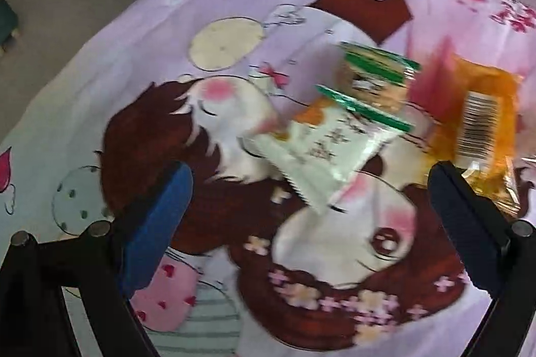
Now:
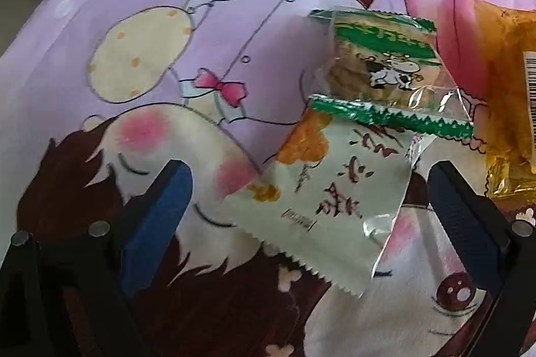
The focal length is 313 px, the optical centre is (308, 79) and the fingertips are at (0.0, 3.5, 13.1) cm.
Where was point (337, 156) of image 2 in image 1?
[328, 125]
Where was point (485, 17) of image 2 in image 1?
[459, 67]
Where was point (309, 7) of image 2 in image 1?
[340, 39]
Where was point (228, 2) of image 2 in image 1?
[289, 25]
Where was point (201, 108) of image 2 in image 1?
[259, 84]
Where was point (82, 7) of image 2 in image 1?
[187, 3]
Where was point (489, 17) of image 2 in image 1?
[461, 67]
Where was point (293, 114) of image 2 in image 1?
[311, 100]
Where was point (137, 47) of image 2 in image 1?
[224, 39]
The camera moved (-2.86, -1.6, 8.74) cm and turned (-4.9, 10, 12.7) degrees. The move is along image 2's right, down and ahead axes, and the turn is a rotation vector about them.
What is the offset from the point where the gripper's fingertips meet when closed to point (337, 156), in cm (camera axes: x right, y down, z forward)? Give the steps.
Match in image 1: (328, 125)
Lens distortion: small
With the camera's turn undone = (328, 125) rotated by (4.9, -10, -12.7) degrees = (280, 99)
Parallax in x = 280 - 337 = -57 px
Pixels from centre = 280 - 308 = -28 px
Depth = (focal length * move right - pixels from centre * move ahead) / parallax = (313 * (-2.86) - (-28) * 8.74) / (-57) = (-895.18 - (-244.72)) / (-57) = -650.46 / (-57) = 11.4 cm
Right of the camera = (x - centre x) * depth / focal length = (337 - 308) * 11.4 / 313 = 1.1 cm
Down from the camera = (y - centre y) * depth / focal length = (156 - 79) * 11.4 / 313 = 2.8 cm
Offset = (right, down, depth) - fingertips = (1.1, 2.8, 11.4) - (0.0, 3.5, 13.1) = (1.1, -0.7, -1.7) cm
Would closing now pinch that exact spot? maybe
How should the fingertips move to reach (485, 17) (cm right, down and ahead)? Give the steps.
Match in image 1: (459, 67)
Lens distortion: too large to triangulate
Estimated depth: about 15.1 cm
Right of the camera: about 9.8 cm
Down from the camera: about -3.4 cm
Offset = (right, down, depth) - fingertips = (9.8, -3.4, 15.1) - (0.0, 3.5, 13.1) = (9.8, -6.9, 2.0) cm
Would closing now pinch that exact spot? no
